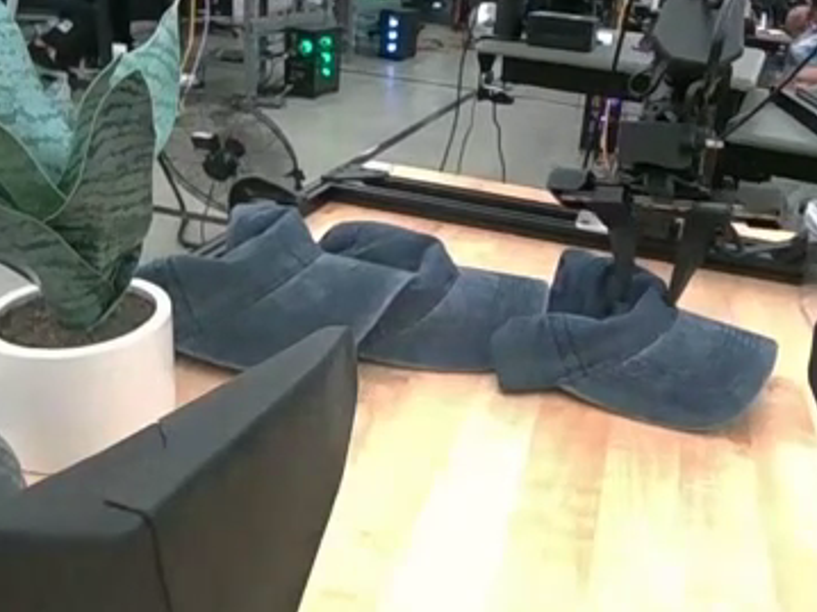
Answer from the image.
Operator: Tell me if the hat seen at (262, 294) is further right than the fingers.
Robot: No
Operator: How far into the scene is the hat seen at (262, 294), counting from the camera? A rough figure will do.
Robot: 51 centimeters
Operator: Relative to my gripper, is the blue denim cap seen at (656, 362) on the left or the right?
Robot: Right
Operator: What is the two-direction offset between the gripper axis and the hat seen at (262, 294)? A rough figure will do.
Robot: Left by 18 centimeters, down by 17 centimeters
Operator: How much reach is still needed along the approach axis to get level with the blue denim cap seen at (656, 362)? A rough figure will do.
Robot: 35 centimeters
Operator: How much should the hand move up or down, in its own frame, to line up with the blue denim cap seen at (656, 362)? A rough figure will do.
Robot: Down by 21 centimeters
